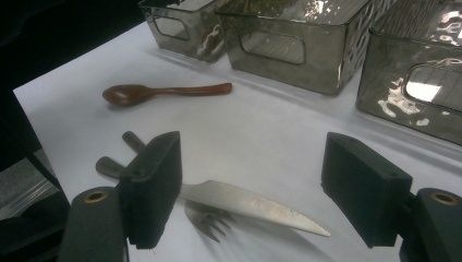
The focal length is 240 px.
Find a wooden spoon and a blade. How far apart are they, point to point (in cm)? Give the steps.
Wooden spoon: pixel (124, 95), depth ≈ 31.3 cm
Blade: pixel (216, 193), depth ≈ 18.4 cm
Difference across the image ≈ 16.1 cm
Depth difference = 31.3 - 18.4 = 12.9 cm
Total distance = √(difference across the image² + depth difference²) = √(16.1² + 12.9²) = 20.6 cm
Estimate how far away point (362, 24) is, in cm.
21.5
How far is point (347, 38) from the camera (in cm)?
20.3
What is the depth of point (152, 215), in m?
0.069
